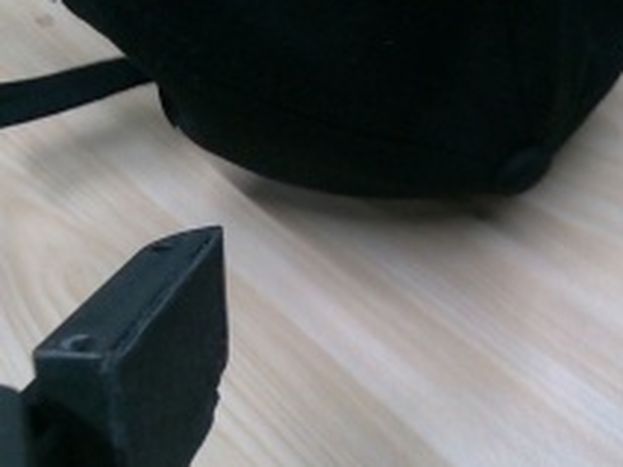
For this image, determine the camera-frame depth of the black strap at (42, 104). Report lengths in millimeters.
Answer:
254 millimeters
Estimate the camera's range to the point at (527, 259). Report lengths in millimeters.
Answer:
178 millimeters
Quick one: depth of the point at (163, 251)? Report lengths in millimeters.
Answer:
87 millimeters
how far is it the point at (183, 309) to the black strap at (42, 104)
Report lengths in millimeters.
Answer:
203 millimeters
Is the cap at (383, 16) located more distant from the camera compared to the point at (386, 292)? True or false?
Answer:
false
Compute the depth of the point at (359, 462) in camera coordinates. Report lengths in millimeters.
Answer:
147 millimeters
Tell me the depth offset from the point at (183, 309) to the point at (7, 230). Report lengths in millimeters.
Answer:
156 millimeters
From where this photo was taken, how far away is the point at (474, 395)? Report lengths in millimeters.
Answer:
153 millimeters
